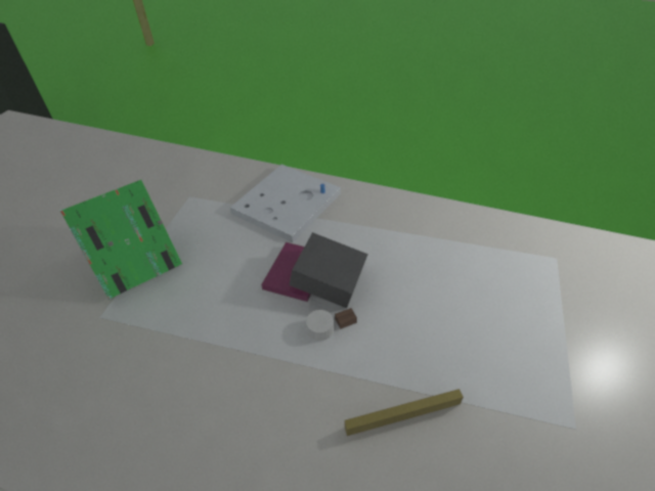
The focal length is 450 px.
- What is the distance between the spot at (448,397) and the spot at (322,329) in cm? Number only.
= 16
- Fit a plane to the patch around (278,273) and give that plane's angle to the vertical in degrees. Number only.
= 90
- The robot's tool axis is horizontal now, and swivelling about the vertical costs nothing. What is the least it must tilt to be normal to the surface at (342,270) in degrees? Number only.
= 78
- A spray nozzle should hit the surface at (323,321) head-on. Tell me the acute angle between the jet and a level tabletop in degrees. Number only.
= 90
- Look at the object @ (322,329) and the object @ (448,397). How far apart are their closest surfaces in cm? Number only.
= 11
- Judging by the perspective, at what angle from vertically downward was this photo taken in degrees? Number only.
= 44
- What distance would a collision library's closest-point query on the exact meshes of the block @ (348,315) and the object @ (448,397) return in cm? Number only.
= 12
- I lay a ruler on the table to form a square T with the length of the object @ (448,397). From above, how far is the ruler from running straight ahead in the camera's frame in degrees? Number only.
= 15
